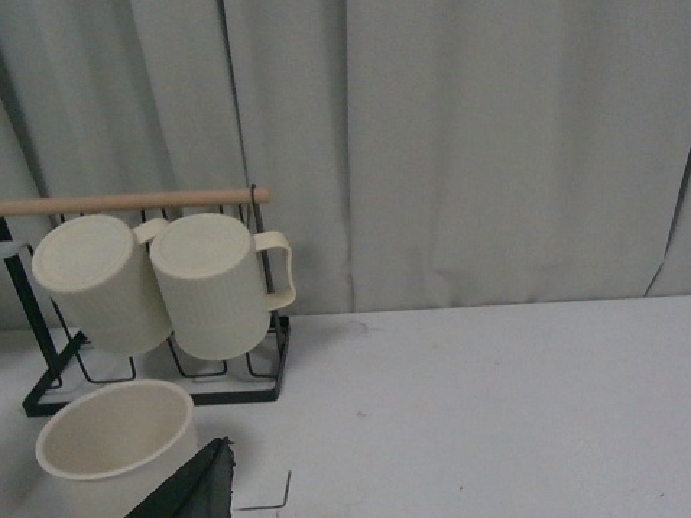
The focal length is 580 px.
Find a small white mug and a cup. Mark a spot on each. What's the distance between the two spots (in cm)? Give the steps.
Small white mug: at (203, 255), depth ≈ 43.0 cm
Cup: at (116, 442), depth ≈ 41.5 cm
Gap across the image ≈ 14.9 cm
Depth gap = 43.0 - 41.5 = 1.5 cm
Distance = √(gap across the image² + depth gap²) = √(14.9² + 1.5²) = 15.0 cm
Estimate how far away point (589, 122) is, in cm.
53.4
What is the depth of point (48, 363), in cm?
54.4
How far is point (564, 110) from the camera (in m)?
0.53
